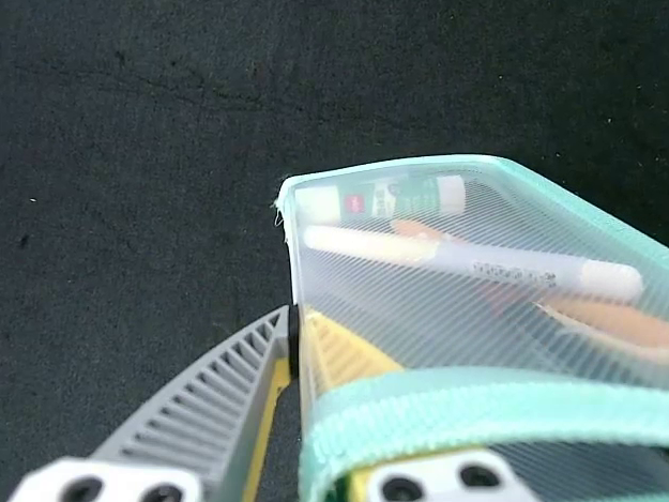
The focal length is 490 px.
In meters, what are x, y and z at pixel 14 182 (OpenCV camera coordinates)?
(-0.179, -0.038, 0.268)

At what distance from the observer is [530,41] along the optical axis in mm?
258

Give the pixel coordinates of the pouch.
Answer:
(470,316)

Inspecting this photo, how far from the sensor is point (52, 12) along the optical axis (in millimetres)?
262

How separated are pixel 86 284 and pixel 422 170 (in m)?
0.195

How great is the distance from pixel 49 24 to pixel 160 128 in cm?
8.4

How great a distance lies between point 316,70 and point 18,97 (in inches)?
6.54

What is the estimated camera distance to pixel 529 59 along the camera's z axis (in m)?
0.258

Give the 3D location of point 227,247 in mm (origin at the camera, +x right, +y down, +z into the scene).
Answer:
(-59, -2, 267)

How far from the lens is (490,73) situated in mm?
259

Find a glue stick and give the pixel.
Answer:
(397, 196)

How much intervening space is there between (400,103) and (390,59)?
24 millimetres

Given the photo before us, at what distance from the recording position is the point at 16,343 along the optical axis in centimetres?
27.3

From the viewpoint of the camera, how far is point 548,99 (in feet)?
0.850

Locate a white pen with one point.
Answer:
[470,260]

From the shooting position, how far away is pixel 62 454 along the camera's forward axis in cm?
27.5

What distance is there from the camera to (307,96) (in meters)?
0.262
